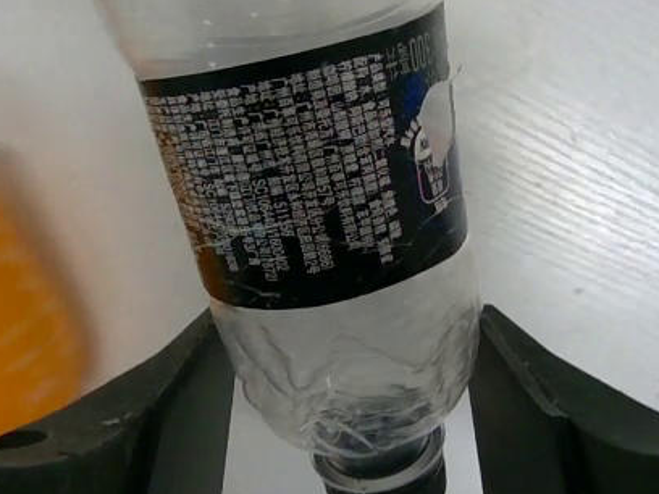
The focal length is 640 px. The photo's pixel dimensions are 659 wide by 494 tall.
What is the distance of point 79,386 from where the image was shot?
232 mm

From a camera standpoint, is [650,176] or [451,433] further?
[451,433]

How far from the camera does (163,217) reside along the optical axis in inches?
8.47

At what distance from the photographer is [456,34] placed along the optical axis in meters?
0.19

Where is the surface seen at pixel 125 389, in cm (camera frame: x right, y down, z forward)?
(-3.1, 2.1, 9.8)

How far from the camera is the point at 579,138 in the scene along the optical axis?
19.0cm

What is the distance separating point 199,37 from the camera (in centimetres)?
10.2

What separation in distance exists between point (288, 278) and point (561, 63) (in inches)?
4.87

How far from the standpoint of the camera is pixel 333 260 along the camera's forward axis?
0.11 m

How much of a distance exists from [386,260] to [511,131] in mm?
100

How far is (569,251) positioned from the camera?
0.20 metres

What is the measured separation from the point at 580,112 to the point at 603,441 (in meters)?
0.14

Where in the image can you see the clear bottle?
[298, 152]

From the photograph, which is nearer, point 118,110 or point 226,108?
point 226,108

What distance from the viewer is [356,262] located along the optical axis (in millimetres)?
111

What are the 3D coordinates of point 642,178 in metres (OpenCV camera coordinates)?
(0.096, -0.021, 0.189)

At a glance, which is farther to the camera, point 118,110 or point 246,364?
point 118,110

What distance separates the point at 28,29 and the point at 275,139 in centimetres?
15.0
